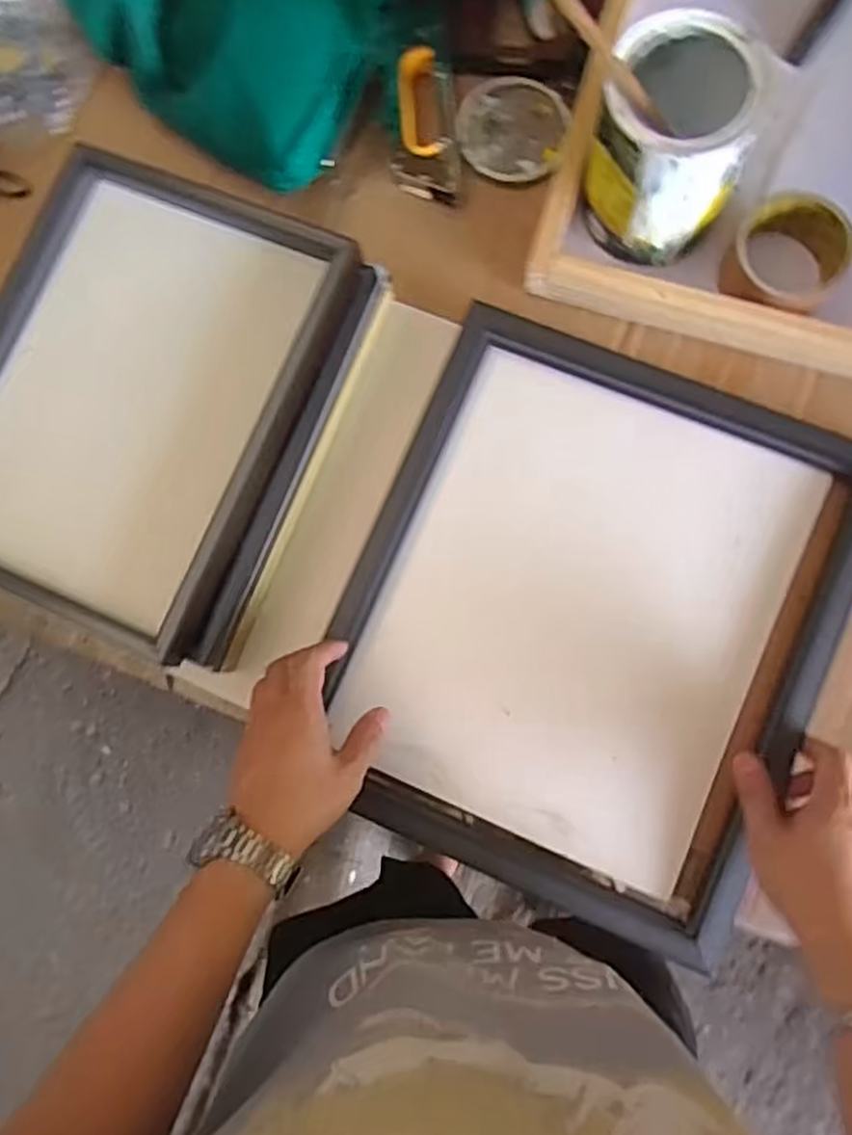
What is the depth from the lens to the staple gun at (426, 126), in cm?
63.7
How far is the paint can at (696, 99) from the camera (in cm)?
56.2
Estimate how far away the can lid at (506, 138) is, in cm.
64.2
